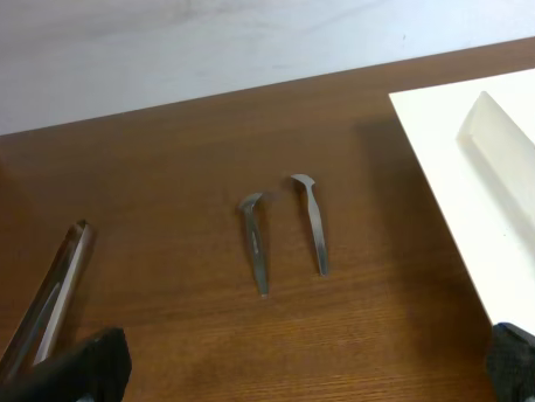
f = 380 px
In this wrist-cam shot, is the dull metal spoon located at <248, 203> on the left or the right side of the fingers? left
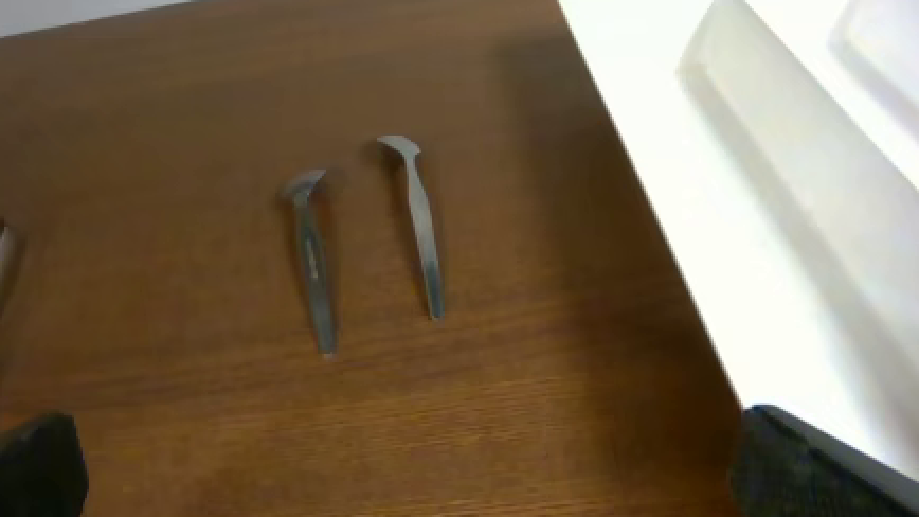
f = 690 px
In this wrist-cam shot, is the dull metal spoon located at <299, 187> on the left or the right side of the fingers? left
